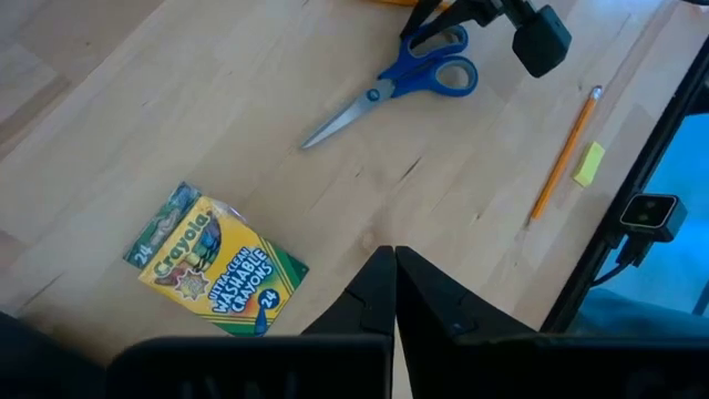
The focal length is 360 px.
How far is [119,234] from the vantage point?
0.260 metres

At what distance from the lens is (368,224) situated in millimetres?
322

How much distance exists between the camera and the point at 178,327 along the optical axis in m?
0.273

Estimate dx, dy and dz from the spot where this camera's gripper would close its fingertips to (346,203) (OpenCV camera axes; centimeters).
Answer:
(-2.0, -1.9, 20.6)

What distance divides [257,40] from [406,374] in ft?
1.063

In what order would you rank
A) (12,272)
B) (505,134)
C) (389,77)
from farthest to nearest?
1. (505,134)
2. (389,77)
3. (12,272)

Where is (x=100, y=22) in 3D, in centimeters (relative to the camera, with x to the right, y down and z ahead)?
(-18.5, -13.0, 25.5)

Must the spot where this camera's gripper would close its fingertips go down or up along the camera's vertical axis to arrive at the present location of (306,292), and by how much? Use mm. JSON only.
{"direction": "down", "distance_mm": 57}

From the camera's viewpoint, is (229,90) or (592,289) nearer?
(229,90)

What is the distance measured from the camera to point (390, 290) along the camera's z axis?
0.251 ft

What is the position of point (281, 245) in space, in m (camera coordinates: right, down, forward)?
(-0.063, 0.035, 0.298)

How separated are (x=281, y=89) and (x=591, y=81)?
0.352 meters

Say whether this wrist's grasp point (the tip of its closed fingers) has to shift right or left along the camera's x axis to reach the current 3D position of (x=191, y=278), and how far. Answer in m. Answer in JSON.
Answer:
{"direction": "left", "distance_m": 0.126}

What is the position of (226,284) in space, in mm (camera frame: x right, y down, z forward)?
(-93, 58, 255)

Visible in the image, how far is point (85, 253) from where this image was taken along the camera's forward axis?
253 mm

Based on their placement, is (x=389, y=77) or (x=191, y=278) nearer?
(x=191, y=278)

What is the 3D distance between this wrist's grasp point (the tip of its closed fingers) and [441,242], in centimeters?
24.8

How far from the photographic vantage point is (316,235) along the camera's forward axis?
307mm

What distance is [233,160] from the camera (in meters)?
0.285

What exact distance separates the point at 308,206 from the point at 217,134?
0.092m

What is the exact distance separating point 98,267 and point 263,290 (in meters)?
0.119

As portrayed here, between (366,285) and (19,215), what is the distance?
283 mm

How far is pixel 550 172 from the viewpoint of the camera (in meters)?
0.390

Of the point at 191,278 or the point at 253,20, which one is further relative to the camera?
the point at 253,20

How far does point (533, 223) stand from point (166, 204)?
0.352m

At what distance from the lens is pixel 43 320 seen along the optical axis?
0.245 metres

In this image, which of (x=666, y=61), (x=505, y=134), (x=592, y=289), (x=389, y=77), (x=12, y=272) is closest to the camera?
(x=12, y=272)
